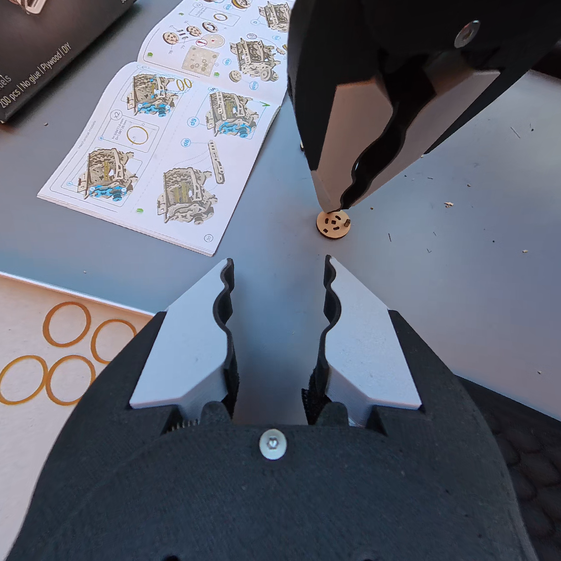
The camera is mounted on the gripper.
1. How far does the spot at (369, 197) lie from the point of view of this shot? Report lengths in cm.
19.0 centimetres.
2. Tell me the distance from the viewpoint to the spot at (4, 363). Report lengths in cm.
14.4 centimetres.
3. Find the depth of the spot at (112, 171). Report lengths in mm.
186 millimetres.
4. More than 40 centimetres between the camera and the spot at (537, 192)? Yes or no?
No.
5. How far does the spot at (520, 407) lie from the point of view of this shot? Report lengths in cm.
13.7 centimetres.
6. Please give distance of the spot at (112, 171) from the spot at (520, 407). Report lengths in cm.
32.0 centimetres.
